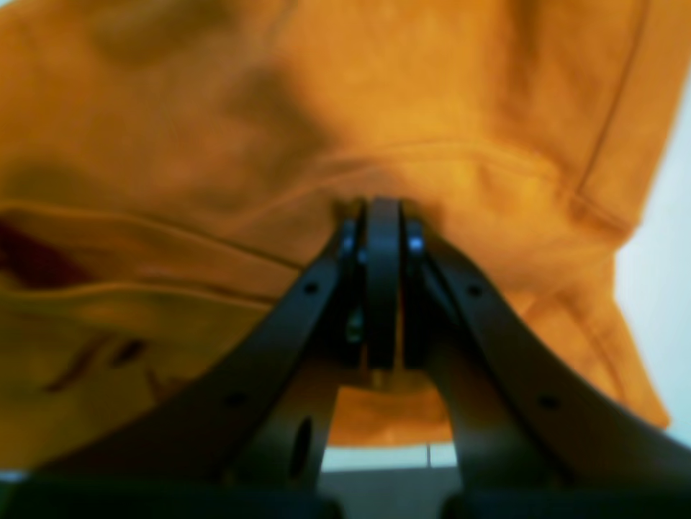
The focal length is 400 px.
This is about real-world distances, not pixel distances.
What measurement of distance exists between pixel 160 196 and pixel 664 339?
7.24 inches

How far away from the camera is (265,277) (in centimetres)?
12.8

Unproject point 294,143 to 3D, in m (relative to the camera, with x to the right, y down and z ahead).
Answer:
(-0.014, -0.033, 0.116)

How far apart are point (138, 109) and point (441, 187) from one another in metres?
0.09

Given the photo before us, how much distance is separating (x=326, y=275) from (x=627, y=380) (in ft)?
0.40

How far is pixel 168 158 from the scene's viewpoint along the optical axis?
0.12 meters

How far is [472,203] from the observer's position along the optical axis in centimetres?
11.5

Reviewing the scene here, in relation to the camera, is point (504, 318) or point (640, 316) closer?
point (504, 318)

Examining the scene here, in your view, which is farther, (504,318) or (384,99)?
(384,99)

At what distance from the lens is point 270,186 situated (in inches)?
4.75

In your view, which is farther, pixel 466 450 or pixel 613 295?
pixel 613 295

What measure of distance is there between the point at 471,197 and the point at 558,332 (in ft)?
0.18

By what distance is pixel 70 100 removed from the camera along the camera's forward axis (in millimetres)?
117

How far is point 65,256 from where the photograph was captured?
0.13 metres

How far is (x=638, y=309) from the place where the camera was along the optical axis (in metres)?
0.14

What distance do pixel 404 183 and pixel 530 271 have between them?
1.92 inches

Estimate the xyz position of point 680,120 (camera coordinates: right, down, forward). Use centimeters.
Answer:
(10.9, -4.5, 11.6)

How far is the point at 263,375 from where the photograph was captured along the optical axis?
0.06 metres

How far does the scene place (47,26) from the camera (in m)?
0.11

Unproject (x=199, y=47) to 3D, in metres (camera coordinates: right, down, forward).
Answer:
(-0.039, -0.057, 0.111)

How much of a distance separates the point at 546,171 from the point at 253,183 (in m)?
0.09
